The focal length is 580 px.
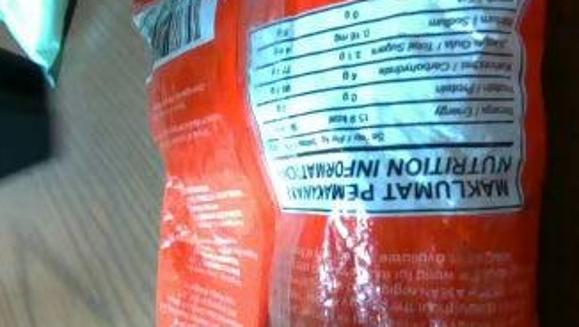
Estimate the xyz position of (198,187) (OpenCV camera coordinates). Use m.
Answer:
(-0.018, 0.005, 0.115)

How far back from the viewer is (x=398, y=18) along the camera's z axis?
0.08 m

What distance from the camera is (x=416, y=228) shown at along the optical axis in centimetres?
7.9

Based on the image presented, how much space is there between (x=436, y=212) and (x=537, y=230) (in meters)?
0.02

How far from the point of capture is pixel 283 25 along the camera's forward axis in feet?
0.31

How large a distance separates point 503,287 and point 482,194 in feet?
0.04

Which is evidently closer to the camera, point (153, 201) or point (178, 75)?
point (178, 75)

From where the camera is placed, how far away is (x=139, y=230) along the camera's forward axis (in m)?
0.20

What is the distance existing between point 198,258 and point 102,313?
12.3 centimetres

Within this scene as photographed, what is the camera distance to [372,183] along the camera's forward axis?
3.27 inches

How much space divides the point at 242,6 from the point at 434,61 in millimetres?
39

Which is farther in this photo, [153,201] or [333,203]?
[153,201]

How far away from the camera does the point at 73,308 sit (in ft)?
0.79

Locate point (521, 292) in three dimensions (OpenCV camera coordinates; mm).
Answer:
(32, 18, 78)

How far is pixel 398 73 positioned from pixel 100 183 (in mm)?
163

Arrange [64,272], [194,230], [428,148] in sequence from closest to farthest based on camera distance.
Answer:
[428,148] < [194,230] < [64,272]

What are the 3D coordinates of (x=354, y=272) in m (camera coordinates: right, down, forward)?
(0.010, 0.016, 0.084)

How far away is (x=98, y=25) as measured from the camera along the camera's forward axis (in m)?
0.22

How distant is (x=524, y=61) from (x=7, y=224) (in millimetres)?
288

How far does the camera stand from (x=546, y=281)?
0.09 m

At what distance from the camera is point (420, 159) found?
0.08 meters

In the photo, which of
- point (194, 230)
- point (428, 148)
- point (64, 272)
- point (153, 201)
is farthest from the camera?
point (64, 272)

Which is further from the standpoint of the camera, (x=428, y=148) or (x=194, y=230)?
(x=194, y=230)
